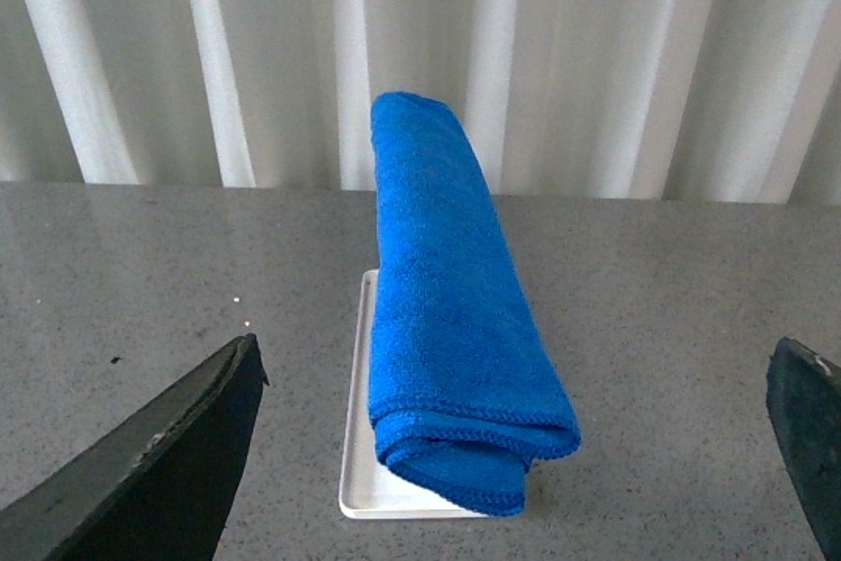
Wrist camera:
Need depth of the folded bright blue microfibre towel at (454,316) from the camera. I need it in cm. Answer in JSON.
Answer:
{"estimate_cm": 31.6}
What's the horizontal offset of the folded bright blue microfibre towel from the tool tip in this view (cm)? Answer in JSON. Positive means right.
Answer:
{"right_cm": -0.7}
